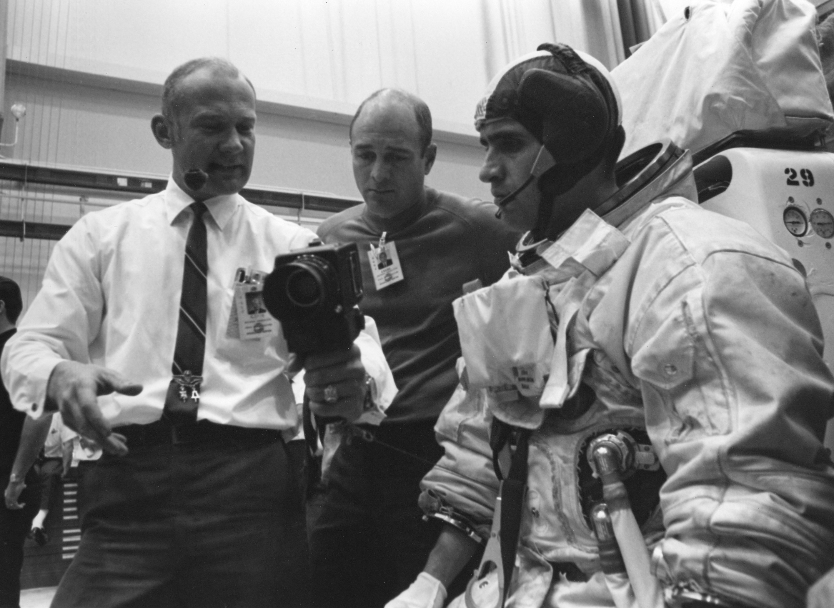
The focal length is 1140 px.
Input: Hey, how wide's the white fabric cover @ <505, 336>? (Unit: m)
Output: approx. 0.14 m
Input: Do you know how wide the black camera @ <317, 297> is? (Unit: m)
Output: approx. 0.15 m
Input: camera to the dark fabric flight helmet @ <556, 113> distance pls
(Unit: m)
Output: approx. 1.91 m
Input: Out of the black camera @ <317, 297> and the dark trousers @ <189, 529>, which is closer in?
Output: the black camera
